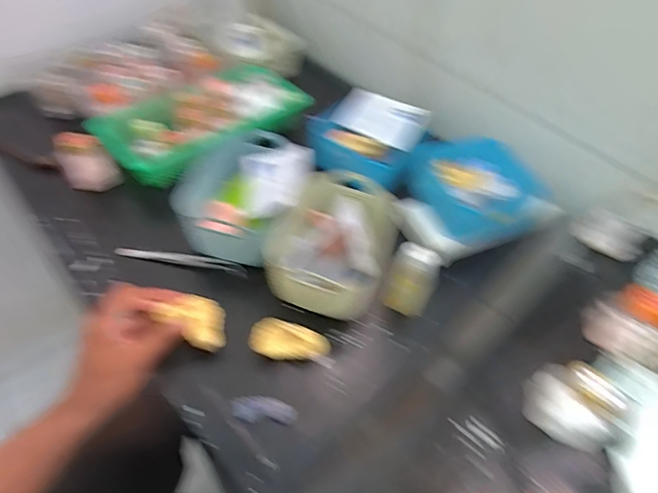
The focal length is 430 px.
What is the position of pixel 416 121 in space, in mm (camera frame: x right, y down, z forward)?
(137, -194, 664)

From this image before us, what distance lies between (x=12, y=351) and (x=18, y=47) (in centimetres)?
69.2

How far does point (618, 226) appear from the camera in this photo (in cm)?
53.9

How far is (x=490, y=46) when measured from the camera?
1287 millimetres

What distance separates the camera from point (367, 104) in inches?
27.02

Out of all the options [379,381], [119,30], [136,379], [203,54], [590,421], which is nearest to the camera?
[590,421]

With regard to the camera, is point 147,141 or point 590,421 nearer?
point 590,421

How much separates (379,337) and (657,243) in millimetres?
361

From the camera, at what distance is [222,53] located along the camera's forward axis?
751 mm

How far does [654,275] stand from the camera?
0.523 m

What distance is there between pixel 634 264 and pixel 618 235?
42 millimetres

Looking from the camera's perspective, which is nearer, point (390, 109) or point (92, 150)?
point (92, 150)

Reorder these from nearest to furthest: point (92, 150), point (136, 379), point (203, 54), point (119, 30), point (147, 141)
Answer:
point (136, 379) < point (92, 150) < point (147, 141) < point (203, 54) < point (119, 30)

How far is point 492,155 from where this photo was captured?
64.5 cm

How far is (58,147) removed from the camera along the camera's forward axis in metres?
0.565

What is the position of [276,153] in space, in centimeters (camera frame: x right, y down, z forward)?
(-7.1, -12.7, 58.8)

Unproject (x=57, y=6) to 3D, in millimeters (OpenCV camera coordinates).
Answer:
(-423, -374, 674)

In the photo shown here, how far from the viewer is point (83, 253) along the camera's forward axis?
1.748ft

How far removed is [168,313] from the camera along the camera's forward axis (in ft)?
1.478

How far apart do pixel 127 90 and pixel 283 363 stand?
0.485 metres

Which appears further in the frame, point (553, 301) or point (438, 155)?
point (438, 155)

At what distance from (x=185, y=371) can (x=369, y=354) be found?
0.688 ft

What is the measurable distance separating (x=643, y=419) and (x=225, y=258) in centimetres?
45.6
